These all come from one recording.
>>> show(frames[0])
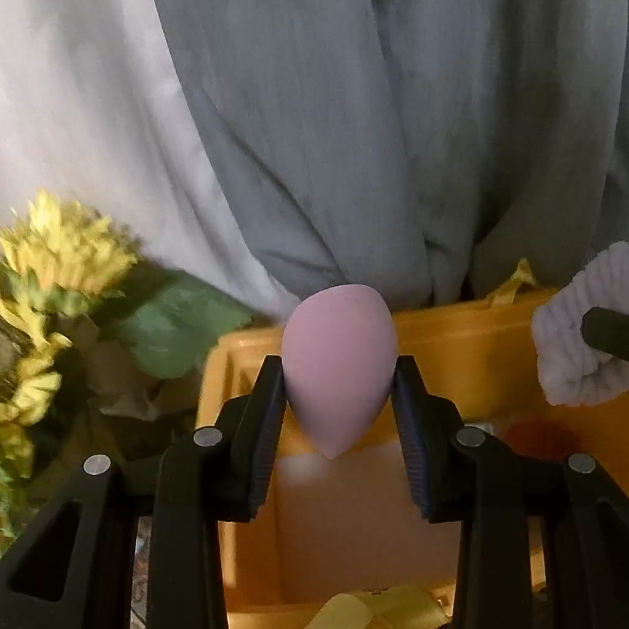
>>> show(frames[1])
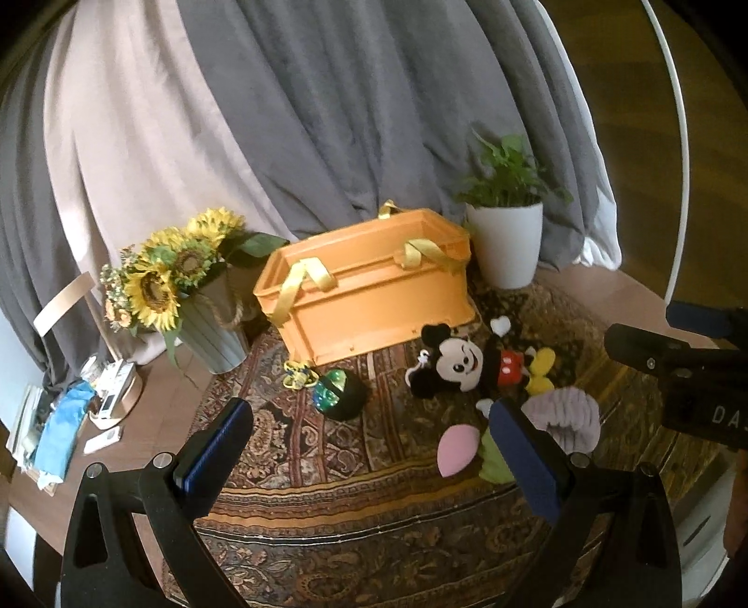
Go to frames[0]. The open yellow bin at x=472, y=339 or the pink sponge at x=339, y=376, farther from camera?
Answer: the open yellow bin
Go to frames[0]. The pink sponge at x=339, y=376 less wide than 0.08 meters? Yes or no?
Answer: yes
